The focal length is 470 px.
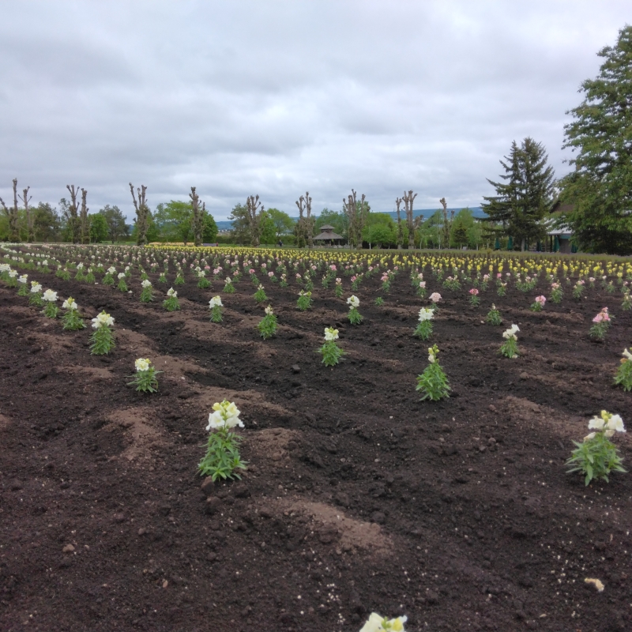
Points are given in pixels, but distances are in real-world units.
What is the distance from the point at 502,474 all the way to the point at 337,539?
1.75m

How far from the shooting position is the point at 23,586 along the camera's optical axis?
3.04m

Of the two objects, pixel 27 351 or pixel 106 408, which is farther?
pixel 27 351

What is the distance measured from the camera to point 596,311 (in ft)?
39.3

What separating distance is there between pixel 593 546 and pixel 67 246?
4487cm

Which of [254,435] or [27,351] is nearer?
[254,435]

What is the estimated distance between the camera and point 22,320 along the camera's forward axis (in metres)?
9.60

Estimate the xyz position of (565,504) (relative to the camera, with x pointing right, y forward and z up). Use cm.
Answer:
(199, 373, -150)

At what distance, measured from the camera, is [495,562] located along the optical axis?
3.32 metres

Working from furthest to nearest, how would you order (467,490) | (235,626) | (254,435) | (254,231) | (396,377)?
(254,231)
(396,377)
(254,435)
(467,490)
(235,626)

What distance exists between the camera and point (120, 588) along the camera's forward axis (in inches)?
119

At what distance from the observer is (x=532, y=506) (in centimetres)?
371

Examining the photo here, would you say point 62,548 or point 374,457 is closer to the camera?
point 62,548

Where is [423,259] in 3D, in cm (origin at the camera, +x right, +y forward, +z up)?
(605, 2625, 317)

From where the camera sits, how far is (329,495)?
401 centimetres

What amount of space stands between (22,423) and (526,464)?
5.35 m

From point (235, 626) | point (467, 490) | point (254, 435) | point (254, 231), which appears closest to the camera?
point (235, 626)

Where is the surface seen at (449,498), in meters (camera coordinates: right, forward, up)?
(1.12, 3.93, -1.53)

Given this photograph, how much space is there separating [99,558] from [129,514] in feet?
1.41

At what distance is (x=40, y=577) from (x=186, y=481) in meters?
1.21

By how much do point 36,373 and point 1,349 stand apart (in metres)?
1.79

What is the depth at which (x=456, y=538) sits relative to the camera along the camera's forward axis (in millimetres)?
3547

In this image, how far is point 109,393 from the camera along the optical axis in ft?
19.5
